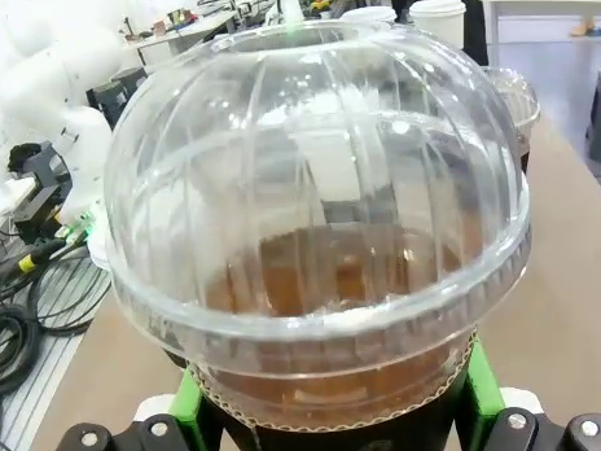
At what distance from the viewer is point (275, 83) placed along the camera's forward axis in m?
0.08

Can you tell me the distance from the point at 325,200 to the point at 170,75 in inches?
1.80

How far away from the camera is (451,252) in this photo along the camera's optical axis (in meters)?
0.08

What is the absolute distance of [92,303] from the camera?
2.473 ft

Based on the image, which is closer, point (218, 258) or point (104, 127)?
point (218, 258)

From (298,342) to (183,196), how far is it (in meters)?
0.03

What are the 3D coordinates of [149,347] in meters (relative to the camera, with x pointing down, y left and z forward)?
(0.121, 0.152, 0.444)

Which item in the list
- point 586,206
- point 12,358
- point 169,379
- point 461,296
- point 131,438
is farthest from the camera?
point 12,358

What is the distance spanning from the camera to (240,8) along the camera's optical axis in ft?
8.29

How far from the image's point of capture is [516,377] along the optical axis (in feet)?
1.07

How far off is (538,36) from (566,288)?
4241 mm

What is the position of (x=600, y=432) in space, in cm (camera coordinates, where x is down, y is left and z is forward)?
(4.5, -6.3, 7.9)

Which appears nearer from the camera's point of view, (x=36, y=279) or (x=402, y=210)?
(x=402, y=210)

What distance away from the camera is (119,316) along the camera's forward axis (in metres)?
0.49

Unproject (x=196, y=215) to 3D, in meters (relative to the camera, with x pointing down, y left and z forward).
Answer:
(-0.002, 0.018, 0.081)

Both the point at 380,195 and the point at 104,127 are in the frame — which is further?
the point at 104,127

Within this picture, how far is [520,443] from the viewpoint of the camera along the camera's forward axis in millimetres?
82

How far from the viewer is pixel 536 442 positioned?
8.5 cm

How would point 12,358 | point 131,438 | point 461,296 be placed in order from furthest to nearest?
1. point 12,358
2. point 131,438
3. point 461,296

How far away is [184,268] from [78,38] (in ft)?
2.72

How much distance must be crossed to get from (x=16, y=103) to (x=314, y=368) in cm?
83.2

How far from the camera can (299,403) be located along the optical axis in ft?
0.28

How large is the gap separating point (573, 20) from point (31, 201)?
5.02 meters
